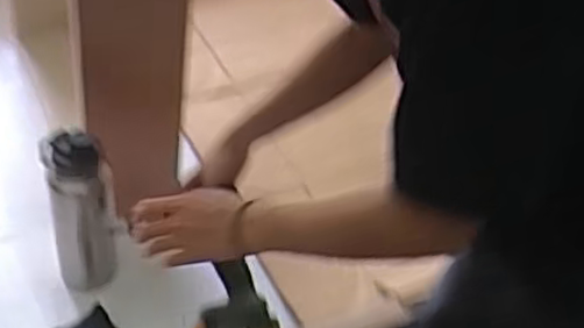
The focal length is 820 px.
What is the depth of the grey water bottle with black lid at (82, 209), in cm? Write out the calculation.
Edges: (66, 128), (96, 289)
Physical size ≈ 21.5 cm
Size in pixels = sqrt((96 - 66)^2 + (289 - 128)^2) = 164 px
Distance from the camera = focal length * physical size / size in pixels = 820 * 21.5 / 164 = 107.5 cm
